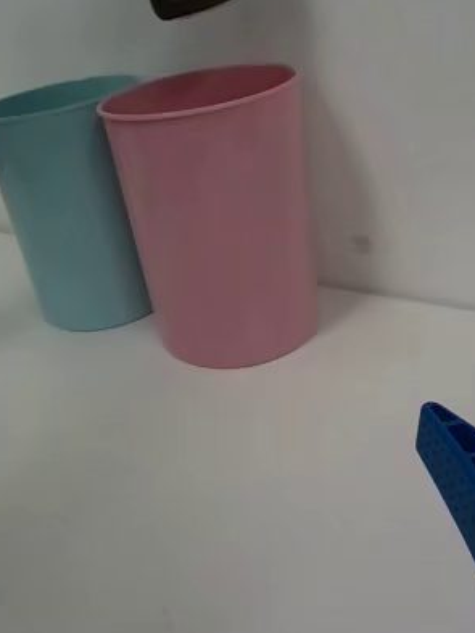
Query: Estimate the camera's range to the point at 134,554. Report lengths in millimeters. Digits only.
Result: 392
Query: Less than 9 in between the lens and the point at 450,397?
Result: No.
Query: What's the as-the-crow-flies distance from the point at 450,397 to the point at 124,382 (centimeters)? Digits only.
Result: 25.8
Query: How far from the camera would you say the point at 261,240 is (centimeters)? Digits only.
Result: 48.0
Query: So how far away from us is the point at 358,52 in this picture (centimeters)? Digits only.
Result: 50.1
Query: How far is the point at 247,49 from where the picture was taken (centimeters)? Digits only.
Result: 55.2
